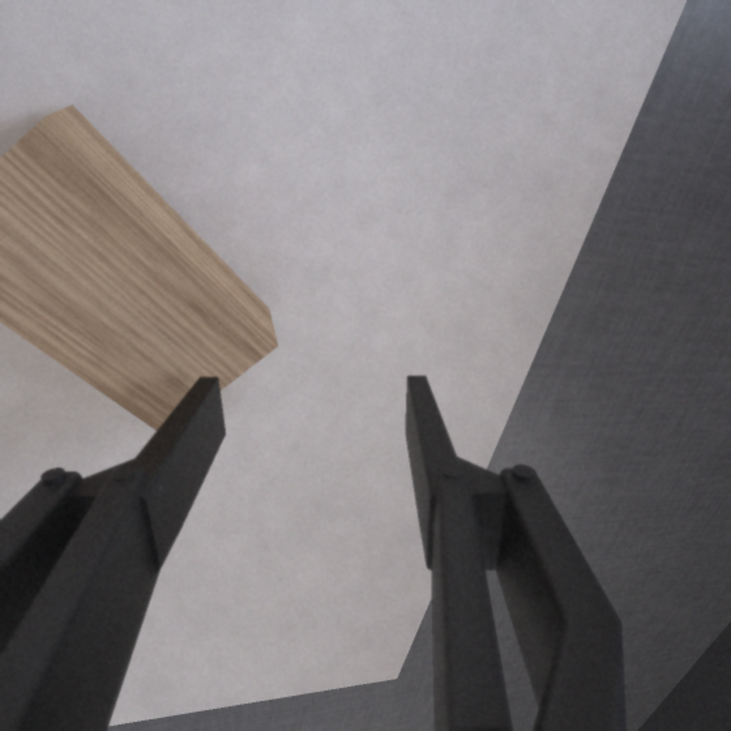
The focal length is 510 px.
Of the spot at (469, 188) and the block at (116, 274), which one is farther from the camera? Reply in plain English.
The spot at (469, 188), by depth.
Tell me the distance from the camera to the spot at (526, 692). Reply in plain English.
I'd estimate 0.447 meters.
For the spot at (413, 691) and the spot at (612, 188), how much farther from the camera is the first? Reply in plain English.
Approximately 0.183 meters.
